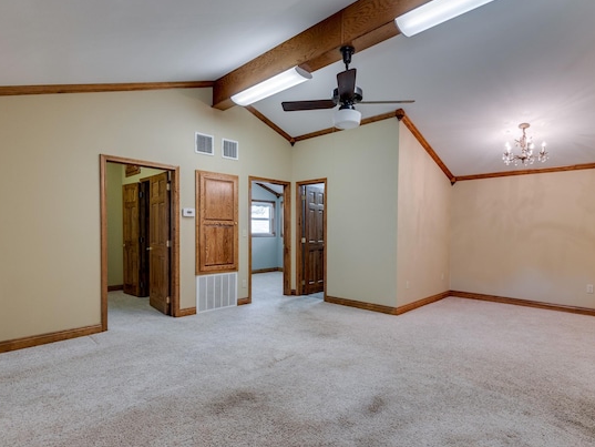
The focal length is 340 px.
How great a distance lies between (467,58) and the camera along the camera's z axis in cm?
352

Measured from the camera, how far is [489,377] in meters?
2.91

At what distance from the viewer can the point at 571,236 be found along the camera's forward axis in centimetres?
524

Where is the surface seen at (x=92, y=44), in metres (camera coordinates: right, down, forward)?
(-1.79, -1.56, 3.04)

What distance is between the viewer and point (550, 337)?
399cm

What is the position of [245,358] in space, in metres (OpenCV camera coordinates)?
(-0.50, 1.32, 3.33)

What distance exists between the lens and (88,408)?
8.05 feet

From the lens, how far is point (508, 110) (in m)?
4.19

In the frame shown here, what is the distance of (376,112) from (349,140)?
68 cm

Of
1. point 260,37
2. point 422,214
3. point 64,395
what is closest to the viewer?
point 64,395

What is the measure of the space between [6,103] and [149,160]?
1475 mm

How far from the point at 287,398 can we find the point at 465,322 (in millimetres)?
3200

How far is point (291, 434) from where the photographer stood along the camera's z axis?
7.01 ft

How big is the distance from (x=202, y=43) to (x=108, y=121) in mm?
1622

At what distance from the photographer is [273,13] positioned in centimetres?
301

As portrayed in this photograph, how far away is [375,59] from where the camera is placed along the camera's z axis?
3843mm

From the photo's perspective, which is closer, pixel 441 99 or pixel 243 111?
pixel 441 99

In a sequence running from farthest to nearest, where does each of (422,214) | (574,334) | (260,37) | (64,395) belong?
(422,214) > (574,334) > (260,37) > (64,395)

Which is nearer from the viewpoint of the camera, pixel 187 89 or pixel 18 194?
pixel 18 194

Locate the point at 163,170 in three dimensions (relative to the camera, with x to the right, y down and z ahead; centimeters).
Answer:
(-192, -76, 495)

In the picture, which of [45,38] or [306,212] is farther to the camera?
[306,212]

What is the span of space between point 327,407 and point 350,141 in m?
4.12

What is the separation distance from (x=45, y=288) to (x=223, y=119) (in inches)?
127
